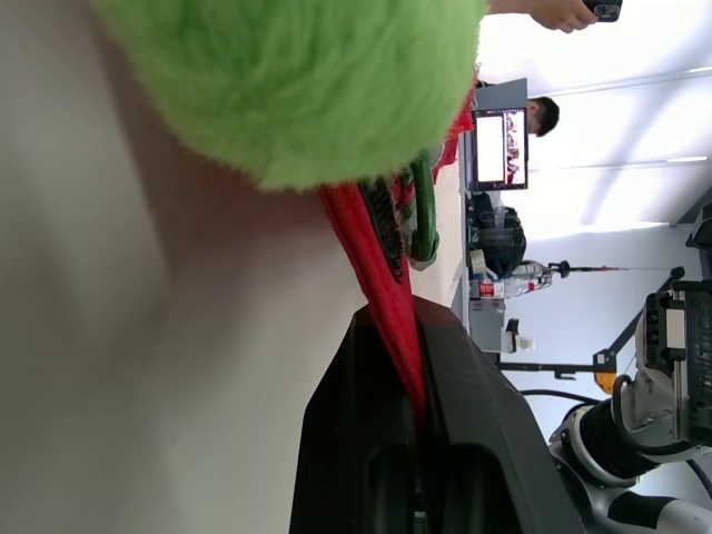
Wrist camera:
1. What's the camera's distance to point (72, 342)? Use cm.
6.4cm
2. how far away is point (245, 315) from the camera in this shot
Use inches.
4.1in
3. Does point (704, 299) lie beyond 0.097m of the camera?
yep
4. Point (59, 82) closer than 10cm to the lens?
yep
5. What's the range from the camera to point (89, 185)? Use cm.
6.7cm
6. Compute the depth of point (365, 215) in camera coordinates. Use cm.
5.9cm
